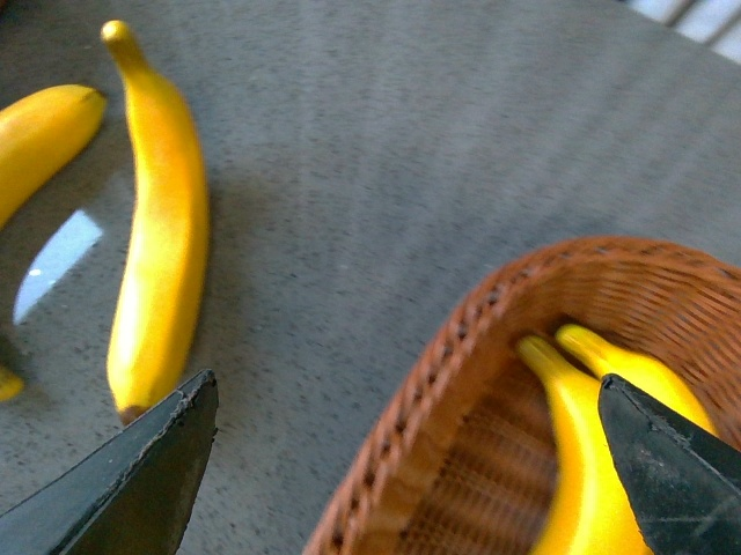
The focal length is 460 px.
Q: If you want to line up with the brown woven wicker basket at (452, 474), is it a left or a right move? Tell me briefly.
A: Right!
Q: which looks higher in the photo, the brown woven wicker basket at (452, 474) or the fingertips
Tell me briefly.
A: In the photo, the fingertips appear higher than the brown woven wicker basket at (452, 474).
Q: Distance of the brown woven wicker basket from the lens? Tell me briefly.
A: Roughly 24 centimeters.
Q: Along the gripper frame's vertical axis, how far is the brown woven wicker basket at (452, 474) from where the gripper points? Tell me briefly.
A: Move 14 centimeters down.
